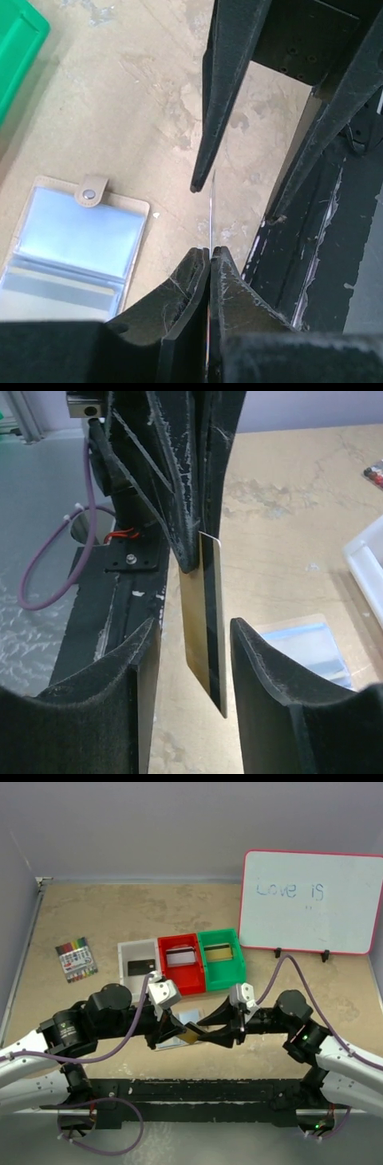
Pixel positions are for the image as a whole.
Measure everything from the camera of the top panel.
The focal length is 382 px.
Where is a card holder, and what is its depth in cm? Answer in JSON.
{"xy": [75, 250], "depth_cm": 33.1}
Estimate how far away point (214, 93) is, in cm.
14.5
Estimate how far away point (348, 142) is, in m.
0.429
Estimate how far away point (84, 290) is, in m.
0.325
